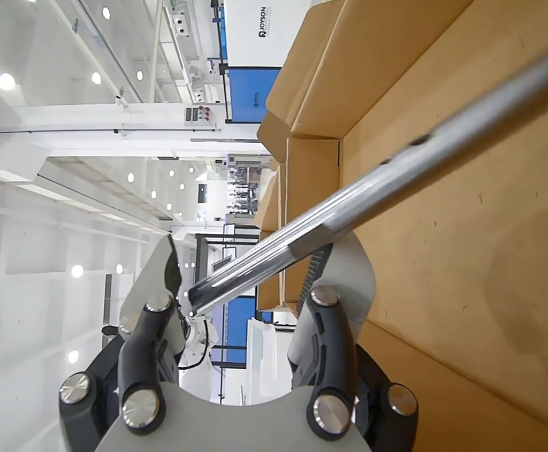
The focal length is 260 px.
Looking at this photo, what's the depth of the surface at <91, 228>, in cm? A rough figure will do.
Approximately 432 cm.
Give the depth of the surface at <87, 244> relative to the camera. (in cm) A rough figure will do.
It's roughly 426 cm from the lens.
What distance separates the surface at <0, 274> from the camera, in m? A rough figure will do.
Approximately 2.82 m.
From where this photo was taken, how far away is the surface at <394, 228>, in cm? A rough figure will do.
21 cm or so.
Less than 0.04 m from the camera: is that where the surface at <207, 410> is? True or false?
false
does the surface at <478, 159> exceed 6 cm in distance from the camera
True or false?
true
